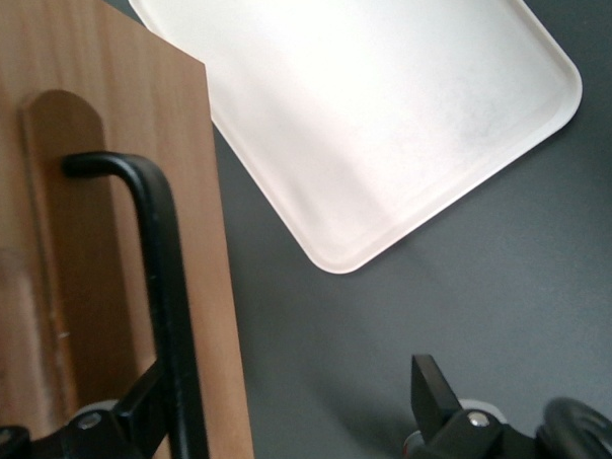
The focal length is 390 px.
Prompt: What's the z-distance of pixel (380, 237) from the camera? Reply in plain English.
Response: It's roughly 0.361 m from the lens.

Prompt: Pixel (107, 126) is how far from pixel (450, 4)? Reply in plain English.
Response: About 0.301 m, straight-line.

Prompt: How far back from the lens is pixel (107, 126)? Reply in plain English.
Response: Maybe 0.154 m.

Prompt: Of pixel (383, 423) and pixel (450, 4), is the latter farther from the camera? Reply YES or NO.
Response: NO

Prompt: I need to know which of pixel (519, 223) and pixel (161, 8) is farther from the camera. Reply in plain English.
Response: Pixel (161, 8) is more distant.

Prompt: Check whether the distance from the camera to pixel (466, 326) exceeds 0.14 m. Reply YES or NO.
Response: YES

